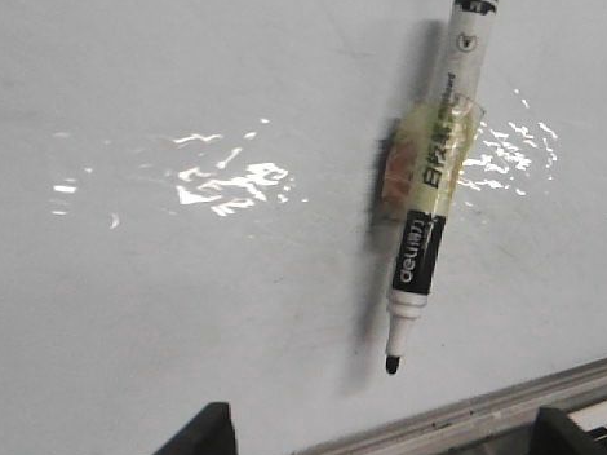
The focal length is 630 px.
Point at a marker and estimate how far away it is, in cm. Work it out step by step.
Pixel: (451, 132)
Edges: (414, 173), (456, 182)
Apparent span = sqrt((456 - 414)**2 + (182 - 173)**2) = 43 px
Actual span ~ 1.5 cm
Distance = focal length * actual span / apparent span = 630 * 1.5 / 43 = 22.0 cm
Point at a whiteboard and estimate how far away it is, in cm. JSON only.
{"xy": [181, 250], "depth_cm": 20.3}
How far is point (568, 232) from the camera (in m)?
0.275
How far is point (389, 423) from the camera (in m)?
0.250
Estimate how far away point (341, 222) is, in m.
0.227
